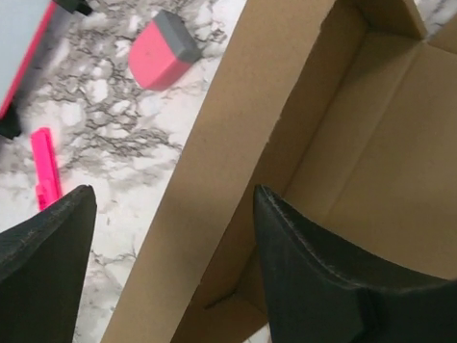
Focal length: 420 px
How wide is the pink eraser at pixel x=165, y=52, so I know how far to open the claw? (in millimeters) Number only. 54
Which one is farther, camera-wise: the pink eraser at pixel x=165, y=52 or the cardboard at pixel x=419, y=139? pink eraser
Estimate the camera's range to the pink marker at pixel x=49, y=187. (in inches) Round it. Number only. 16
